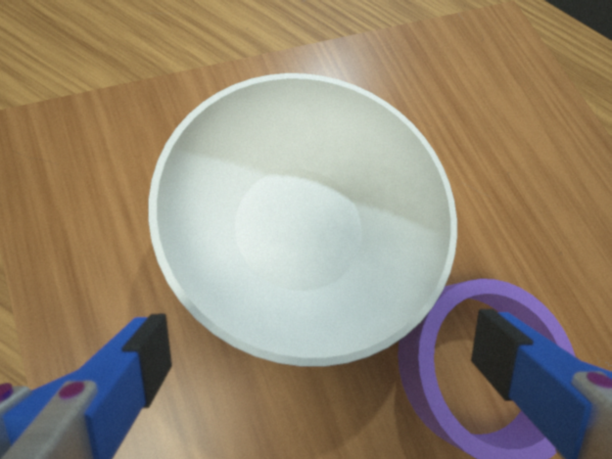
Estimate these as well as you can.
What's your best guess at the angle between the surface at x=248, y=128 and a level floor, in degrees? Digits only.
49
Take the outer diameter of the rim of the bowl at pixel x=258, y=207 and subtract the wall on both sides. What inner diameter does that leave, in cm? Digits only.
14
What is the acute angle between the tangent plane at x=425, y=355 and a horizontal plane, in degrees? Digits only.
0
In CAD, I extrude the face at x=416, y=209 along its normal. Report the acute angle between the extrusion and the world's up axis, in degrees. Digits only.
55
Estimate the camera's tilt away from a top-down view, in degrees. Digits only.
20
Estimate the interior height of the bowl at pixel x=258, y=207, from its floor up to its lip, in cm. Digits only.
4
